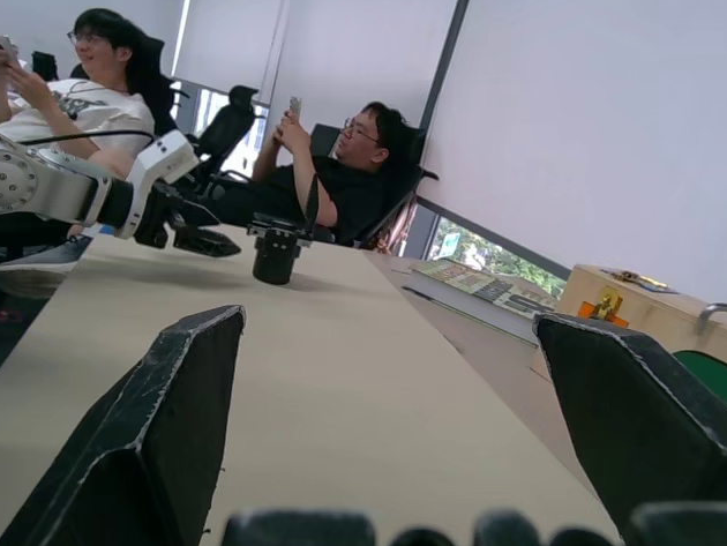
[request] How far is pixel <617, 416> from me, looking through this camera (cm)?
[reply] 7.5
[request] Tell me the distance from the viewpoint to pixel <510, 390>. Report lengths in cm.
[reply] 44.9
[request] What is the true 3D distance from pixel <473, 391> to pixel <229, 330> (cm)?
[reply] 36.5
